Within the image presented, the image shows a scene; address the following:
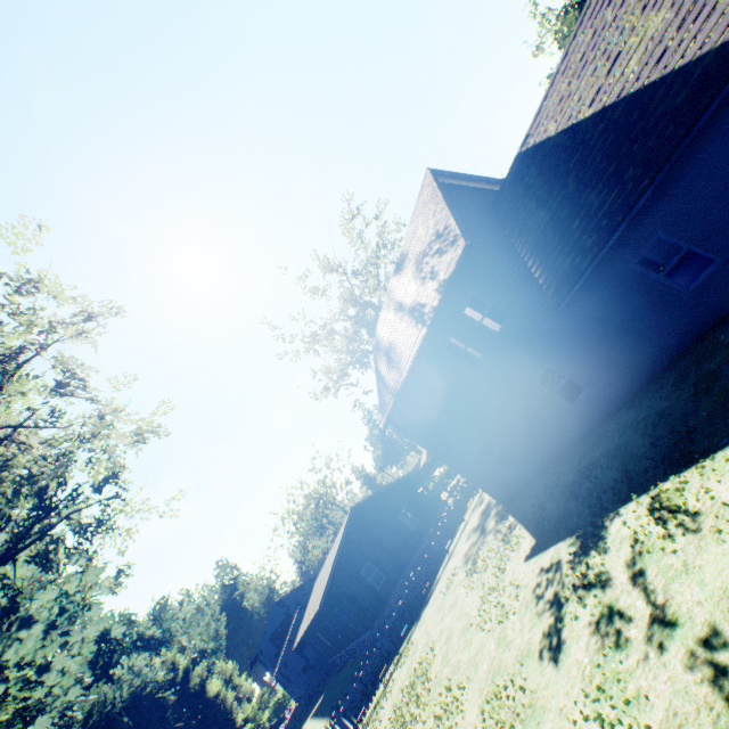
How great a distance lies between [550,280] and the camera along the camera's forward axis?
11.8 metres

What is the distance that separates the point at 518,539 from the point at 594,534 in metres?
4.89

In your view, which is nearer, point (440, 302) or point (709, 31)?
point (709, 31)

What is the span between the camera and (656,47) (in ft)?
29.3

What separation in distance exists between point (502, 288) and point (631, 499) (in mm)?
7139

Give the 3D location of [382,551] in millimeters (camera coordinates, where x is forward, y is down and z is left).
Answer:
(26469, 13607, -1282)

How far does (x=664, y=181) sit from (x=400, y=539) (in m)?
25.9

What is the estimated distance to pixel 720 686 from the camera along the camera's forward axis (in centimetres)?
418

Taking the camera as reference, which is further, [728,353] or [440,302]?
[440,302]

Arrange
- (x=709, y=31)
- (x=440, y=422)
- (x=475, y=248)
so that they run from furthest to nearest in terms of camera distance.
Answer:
(x=440, y=422) → (x=475, y=248) → (x=709, y=31)

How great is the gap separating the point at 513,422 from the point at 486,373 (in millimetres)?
2405

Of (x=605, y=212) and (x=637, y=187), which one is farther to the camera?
(x=605, y=212)

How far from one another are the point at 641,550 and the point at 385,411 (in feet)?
43.9

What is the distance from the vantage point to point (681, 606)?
5273 mm

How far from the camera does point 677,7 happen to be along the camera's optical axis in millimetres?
8508

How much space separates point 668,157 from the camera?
27.5ft

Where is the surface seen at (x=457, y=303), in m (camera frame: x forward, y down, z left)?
(13.66, -2.28, -3.48)

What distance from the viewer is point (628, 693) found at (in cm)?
519

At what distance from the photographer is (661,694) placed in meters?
4.74

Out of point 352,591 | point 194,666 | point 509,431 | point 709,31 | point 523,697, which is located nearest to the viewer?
point 523,697

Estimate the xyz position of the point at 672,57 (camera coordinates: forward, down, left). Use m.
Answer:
(8.48, -7.15, -7.17)

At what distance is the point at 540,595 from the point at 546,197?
12.1m

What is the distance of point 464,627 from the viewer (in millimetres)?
12414
